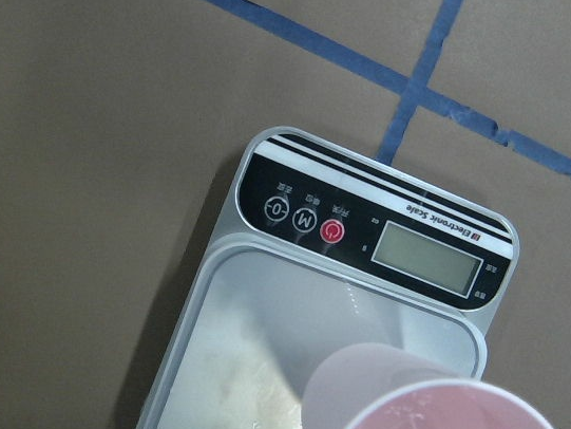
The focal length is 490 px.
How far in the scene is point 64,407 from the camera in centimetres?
24.6

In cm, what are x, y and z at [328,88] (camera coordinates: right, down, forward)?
(2.2, -6.3, 24.7)

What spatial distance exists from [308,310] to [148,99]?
0.13m

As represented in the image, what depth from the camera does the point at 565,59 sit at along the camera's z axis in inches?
10.24

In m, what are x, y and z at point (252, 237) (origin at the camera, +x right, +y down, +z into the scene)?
(-0.016, 0.011, 0.233)

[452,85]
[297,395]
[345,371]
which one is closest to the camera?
[345,371]

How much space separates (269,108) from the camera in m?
0.24

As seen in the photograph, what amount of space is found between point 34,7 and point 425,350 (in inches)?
9.64

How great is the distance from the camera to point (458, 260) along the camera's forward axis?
0.807 ft

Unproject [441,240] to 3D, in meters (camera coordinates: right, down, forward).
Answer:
(0.077, 0.013, 0.244)

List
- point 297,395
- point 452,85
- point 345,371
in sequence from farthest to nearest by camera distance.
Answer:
point 452,85, point 297,395, point 345,371

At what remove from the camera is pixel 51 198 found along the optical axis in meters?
0.24

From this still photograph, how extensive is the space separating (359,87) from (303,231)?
79mm

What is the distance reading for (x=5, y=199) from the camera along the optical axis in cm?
23.4

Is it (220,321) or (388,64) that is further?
(388,64)

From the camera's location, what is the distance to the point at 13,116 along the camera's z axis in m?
0.23

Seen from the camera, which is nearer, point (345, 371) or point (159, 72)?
point (345, 371)

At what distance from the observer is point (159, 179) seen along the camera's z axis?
0.24m

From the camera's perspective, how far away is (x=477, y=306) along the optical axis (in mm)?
249

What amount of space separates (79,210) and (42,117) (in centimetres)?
4.7

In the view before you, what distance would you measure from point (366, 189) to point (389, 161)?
27 millimetres

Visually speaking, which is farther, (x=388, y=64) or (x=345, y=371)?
(x=388, y=64)

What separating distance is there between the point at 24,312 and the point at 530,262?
26.5cm
